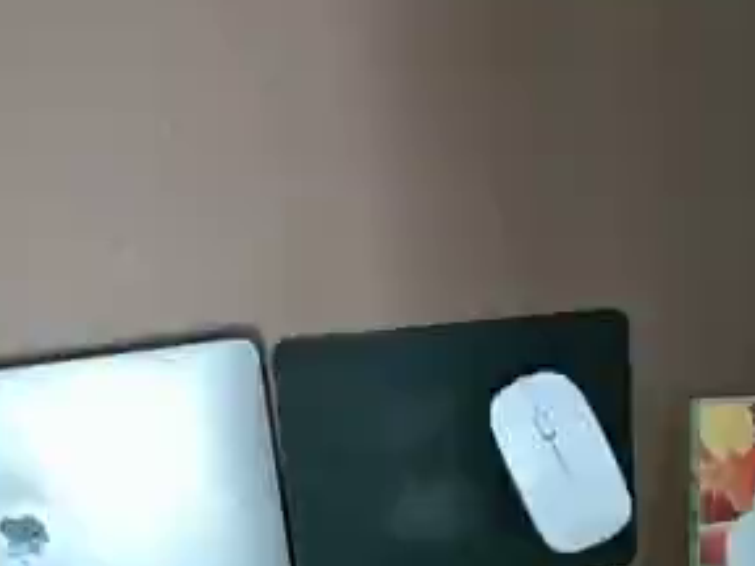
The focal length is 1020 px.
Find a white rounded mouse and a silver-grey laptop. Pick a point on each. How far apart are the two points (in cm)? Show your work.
White rounded mouse: pixel (551, 441), depth ≈ 58.1 cm
Silver-grey laptop: pixel (90, 499), depth ≈ 59.8 cm
Gap across the image ≈ 26.9 cm
Depth gap = 59.8 - 58.1 = 1.7 cm
Total distance = √(gap across the image² + depth gap²) = √(26.9² + 1.7²) = 27.0 cm
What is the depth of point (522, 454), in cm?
58.2
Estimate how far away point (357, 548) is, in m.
0.611
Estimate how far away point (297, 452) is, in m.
0.600
